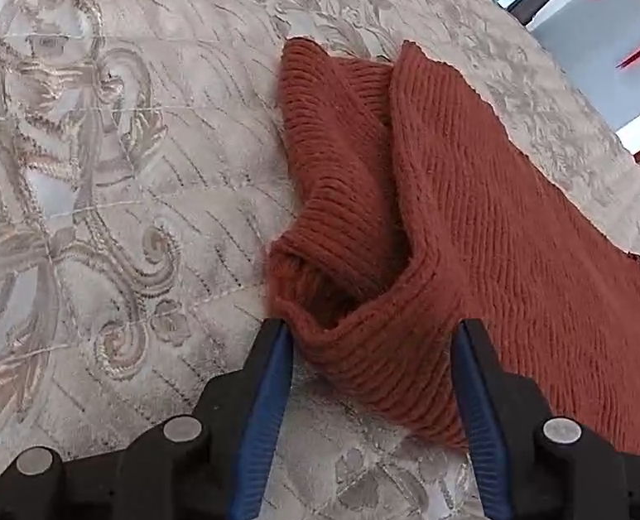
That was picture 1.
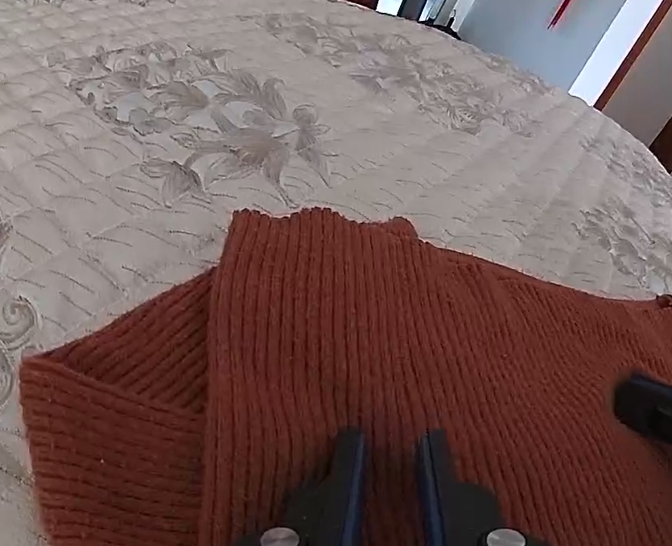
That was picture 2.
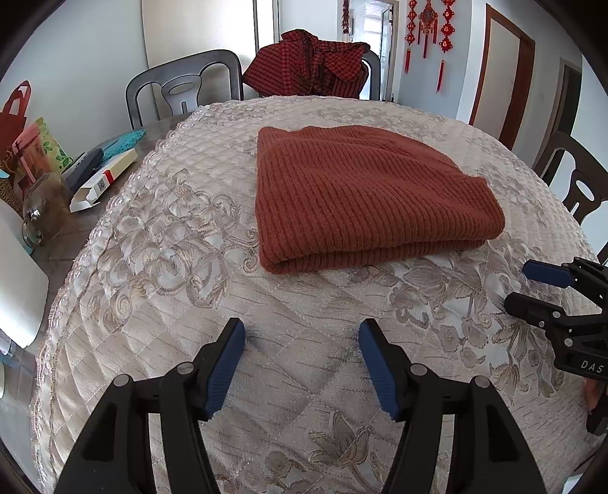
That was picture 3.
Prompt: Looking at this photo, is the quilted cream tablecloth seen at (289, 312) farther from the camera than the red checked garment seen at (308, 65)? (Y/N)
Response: N

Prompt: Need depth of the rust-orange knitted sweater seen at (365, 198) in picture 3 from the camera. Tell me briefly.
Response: Roughly 0.125 metres.

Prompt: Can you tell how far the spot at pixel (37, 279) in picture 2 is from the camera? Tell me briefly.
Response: About 0.133 metres.

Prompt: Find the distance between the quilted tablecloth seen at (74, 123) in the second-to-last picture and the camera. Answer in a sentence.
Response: I'd estimate 0.193 metres.

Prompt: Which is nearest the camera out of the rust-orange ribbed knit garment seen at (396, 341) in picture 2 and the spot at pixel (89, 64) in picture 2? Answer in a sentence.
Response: The rust-orange ribbed knit garment seen at (396, 341) in picture 2 is the nearer one.

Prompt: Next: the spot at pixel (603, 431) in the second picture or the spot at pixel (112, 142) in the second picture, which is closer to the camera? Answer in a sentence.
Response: That would be the spot at pixel (603, 431) in the second picture.

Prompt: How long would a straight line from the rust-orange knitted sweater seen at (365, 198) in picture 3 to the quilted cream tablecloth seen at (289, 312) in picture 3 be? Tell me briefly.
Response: Looks like 0.076 metres.

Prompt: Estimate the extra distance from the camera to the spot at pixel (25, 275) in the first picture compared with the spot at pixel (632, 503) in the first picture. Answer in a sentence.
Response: The spot at pixel (25, 275) in the first picture is 0.029 metres farther back.

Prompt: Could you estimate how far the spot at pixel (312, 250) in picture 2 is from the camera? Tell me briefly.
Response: 0.161 metres from the camera.

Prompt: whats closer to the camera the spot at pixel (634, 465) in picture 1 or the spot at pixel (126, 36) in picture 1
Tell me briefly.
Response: Should be the spot at pixel (634, 465) in picture 1.

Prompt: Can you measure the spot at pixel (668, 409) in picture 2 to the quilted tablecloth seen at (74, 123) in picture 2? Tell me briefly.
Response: About 0.267 metres.

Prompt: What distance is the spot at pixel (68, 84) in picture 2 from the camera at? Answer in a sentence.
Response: The depth is 0.214 metres.

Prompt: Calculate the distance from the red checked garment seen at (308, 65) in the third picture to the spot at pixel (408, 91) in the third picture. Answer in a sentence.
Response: I'd say 2.670 metres.

